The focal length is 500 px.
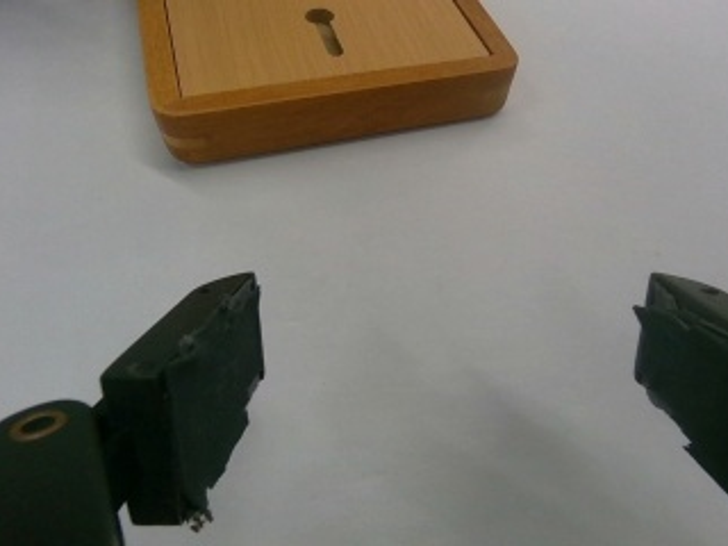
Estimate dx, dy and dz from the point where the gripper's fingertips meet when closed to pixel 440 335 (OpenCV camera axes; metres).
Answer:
(0.003, 0.011, 0.025)

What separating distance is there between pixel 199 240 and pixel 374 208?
0.05m

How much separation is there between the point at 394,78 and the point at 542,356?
0.321ft

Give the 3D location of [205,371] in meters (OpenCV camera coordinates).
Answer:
(-0.023, 0.014, 0.073)

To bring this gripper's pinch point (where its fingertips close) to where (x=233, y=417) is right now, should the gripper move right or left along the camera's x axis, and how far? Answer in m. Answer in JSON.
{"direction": "left", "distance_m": 0.040}

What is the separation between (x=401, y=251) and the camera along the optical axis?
0.15 m

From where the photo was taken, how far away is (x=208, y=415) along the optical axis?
0.07 metres

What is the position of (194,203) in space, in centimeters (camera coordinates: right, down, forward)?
(-5.2, -2.1, 15.7)

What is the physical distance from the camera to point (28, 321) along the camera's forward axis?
5.35 inches

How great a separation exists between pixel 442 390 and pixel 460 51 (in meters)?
0.12

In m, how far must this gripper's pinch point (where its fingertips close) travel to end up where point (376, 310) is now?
0.03

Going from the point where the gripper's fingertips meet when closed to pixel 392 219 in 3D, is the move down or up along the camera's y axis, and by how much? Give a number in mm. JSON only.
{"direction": "up", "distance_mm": 23}

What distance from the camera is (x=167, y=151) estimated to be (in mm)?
169

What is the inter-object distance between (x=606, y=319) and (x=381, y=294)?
6.7 centimetres

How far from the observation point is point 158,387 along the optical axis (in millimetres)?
64

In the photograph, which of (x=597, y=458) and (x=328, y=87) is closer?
(x=597, y=458)

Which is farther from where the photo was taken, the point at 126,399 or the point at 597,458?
the point at 597,458

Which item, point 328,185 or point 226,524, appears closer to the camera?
point 226,524

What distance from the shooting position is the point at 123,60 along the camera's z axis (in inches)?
7.55

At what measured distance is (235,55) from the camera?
0.16 m

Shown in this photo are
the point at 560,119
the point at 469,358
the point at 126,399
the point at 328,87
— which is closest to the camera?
the point at 126,399

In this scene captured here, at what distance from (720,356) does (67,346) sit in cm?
14.3

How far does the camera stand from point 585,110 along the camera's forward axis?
188 mm

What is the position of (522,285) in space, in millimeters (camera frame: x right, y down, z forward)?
(48, 4, 145)

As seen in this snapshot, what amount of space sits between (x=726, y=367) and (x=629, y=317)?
0.264 feet

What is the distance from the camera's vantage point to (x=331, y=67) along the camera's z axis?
16.1 cm

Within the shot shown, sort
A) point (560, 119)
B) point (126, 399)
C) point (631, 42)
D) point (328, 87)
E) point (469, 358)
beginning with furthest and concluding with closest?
point (631, 42), point (560, 119), point (328, 87), point (469, 358), point (126, 399)
